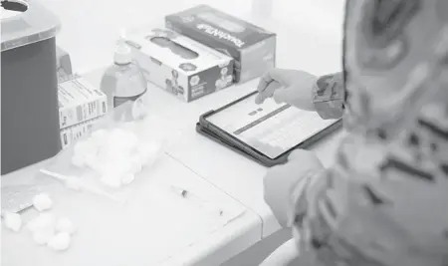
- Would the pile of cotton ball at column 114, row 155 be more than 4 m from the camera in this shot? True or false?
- False
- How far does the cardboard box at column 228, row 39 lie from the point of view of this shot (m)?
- Around 1.93 m
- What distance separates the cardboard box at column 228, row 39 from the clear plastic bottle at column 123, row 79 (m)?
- Around 0.23 m
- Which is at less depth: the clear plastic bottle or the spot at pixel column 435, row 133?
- The spot at pixel column 435, row 133
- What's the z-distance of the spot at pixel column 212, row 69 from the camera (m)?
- Around 1.88 m
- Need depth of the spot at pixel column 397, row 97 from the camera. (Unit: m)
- Around 1.22 m
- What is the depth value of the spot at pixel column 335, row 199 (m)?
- Around 1.29 m
